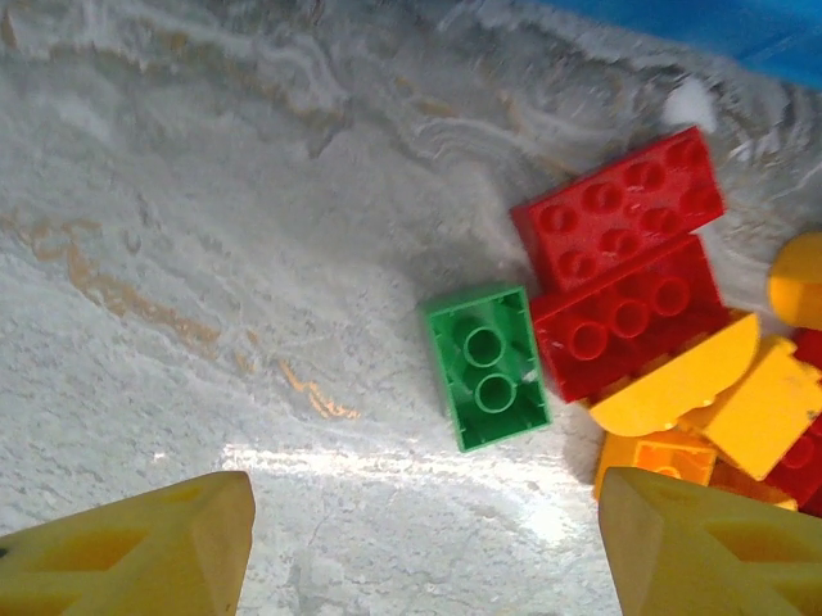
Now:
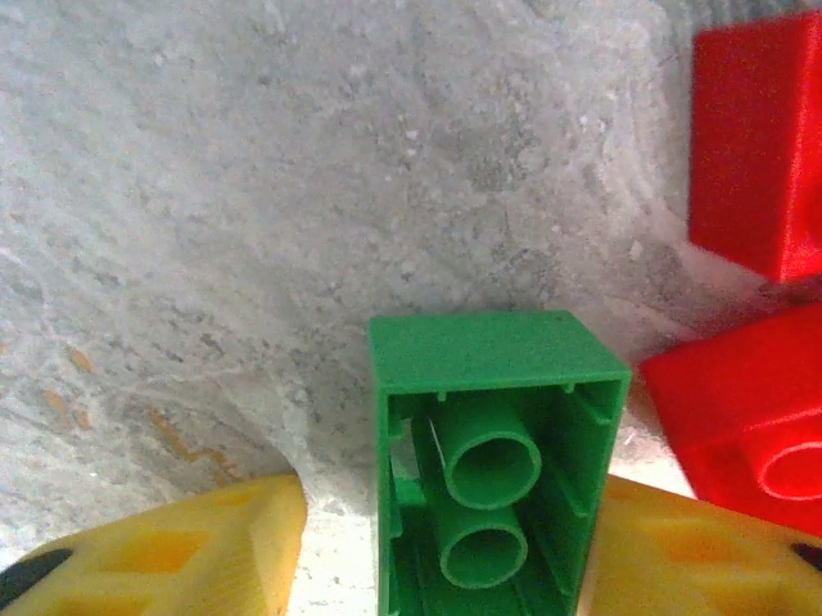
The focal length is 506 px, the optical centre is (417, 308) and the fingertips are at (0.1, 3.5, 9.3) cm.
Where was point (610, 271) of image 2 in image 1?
[490, 275]
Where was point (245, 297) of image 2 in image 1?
[325, 301]
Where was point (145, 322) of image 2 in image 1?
[282, 316]
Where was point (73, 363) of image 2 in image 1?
[249, 339]
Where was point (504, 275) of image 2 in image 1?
[440, 282]
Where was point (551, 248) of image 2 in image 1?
[460, 267]
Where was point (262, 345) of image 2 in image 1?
[333, 324]
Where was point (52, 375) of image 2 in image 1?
[239, 345]
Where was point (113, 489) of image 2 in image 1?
[262, 409]
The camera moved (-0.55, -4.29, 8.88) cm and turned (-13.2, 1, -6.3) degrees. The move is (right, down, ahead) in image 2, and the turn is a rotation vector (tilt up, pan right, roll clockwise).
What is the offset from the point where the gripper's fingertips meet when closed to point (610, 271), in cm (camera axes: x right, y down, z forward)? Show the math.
Same point in image 1: (490, 275)
Lens distortion: small
Corrected for the turn = (490, 275) rotated by (13.2, -1, 6.3) degrees = (494, 163)
Parallax in x = 494 − 610 = -116 px
Pixels from centre = 494 − 417 = 77 px
Depth = (focal length × move right − pixels from centre × move ahead) / parallax = (506 × (-0.55) − 77 × 8.88) / (-116) = (-278.3 − 683.76) / (-116) = -962.06 / (-116) = 8.3 cm
Right of the camera = (x − centre x) × depth / focal length = (610 − 417) × 8.3 / 506 = 3.2 cm
Down from the camera = (y − centre y) × depth / focal length = (271 − 308) × 8.3 / 506 = -0.6 cm
Offset = (right, down, depth) − fingertips = (3.2, -0.6, 8.3) − (0.1, 3.5, 9.3) = (3.1, -4.1, -1.0) cm
If I closed now, would that point be between the fingertips? no
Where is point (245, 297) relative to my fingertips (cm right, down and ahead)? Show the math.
Same point in image 1: (325, 301)
Lens distortion: small
Corrected for the turn = (325, 301) rotated by (13.2, -1, 6.3) degrees = (321, 171)
Parallax in y = 171 − 297 = -126 px
Pixels from centre = 171 − 308 = -137 px
Depth = (focal length × move down − pixels from centre × move ahead) / parallax = (506 × (-4.29) − (-137) × 8.88) / (-126) = (-2170.74 − (-1216.56)) / (-126) = -954.18 / (-126) = 7.6 cm
Right of the camera = (x − centre x) × depth / focal length = (245 − 417) × 7.6 / 506 = -2.6 cm
Down from the camera = (y − centre y) × depth / focal length = (297 − 308) × 7.6 / 506 = -0.2 cm
Offset = (right, down, depth) − fingertips = (-2.6, -0.2, 7.6) − (0.1, 3.5, 9.3) = (-2.7, -3.7, -1.7) cm
If I closed now, would that point be between the fingertips? no
